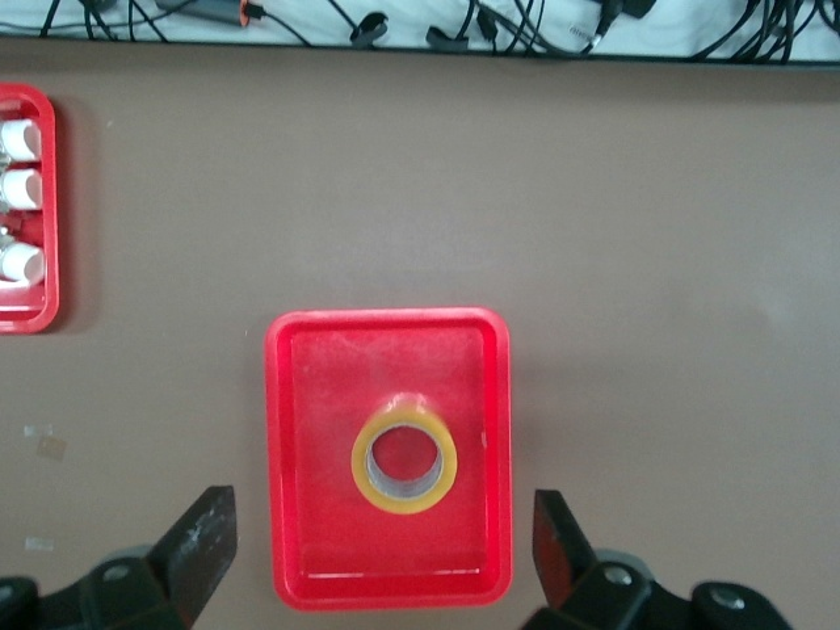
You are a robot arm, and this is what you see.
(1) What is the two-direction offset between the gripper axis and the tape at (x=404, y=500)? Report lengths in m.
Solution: Left: 0.005 meters / down: 0.177 meters.
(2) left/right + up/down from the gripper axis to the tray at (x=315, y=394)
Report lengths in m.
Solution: Left: 0.108 meters / down: 0.076 meters.
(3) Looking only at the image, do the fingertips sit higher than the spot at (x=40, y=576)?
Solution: Yes.
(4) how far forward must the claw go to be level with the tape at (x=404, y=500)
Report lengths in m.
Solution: Around 0.356 meters.
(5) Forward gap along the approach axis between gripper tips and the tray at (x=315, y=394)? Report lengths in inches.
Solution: Around 16.1 inches.
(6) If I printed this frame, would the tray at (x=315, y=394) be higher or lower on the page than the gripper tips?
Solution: Higher.
